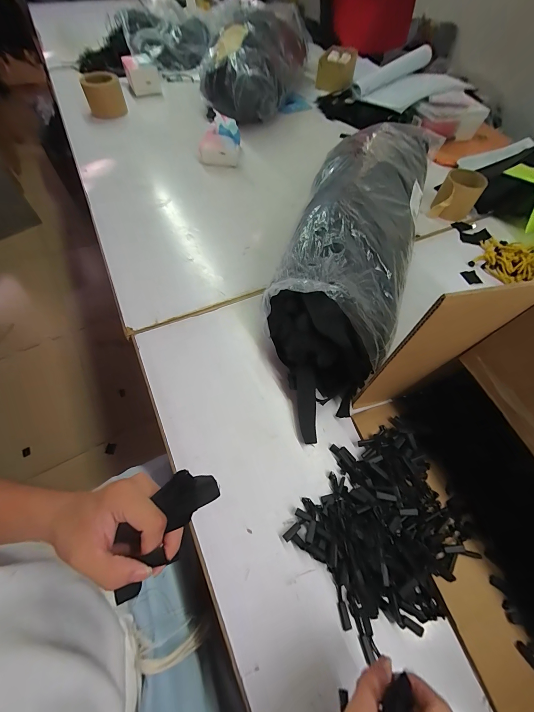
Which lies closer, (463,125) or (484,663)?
(484,663)

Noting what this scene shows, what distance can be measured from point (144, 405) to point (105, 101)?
1072mm

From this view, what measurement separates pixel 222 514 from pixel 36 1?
8.543ft

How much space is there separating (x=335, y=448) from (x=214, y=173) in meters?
0.73

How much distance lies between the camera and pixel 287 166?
30.36 inches

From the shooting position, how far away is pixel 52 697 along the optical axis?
0.25m

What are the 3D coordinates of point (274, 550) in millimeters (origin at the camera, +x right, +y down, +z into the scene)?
(9, 229, 340)

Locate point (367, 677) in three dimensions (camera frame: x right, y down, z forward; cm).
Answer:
(8.2, 26.2, 23.6)

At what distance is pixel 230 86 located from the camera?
81.5 cm

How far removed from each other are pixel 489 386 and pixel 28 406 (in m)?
1.59

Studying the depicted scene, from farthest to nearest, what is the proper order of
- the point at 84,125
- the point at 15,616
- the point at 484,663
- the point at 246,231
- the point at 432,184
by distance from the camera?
the point at 84,125 → the point at 432,184 → the point at 246,231 → the point at 484,663 → the point at 15,616

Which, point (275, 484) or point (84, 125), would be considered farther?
point (84, 125)

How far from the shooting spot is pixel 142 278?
548 millimetres

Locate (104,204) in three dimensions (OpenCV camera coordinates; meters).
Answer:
(-0.371, -0.346, 0.662)

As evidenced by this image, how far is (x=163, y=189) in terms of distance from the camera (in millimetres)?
713

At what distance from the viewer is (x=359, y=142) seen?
0.55 m

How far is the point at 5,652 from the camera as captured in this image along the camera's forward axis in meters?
0.23

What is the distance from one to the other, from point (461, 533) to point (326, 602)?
0.18 metres

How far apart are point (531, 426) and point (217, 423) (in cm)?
36.0

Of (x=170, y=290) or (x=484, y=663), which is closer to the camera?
(x=484, y=663)

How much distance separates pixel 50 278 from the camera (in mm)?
1576

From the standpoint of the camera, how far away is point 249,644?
300 mm

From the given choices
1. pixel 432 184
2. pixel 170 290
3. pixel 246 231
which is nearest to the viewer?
pixel 170 290
